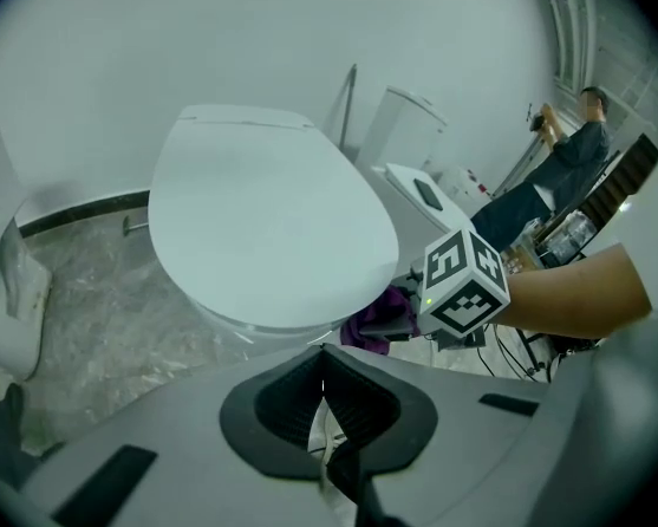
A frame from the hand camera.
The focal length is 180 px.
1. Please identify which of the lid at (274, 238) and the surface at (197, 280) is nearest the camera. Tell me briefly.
That would be the surface at (197, 280).
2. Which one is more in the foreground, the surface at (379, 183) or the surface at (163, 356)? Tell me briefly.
The surface at (163, 356) is closer to the camera.
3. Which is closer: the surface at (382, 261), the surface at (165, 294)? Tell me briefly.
It looks like the surface at (382, 261) is nearer.
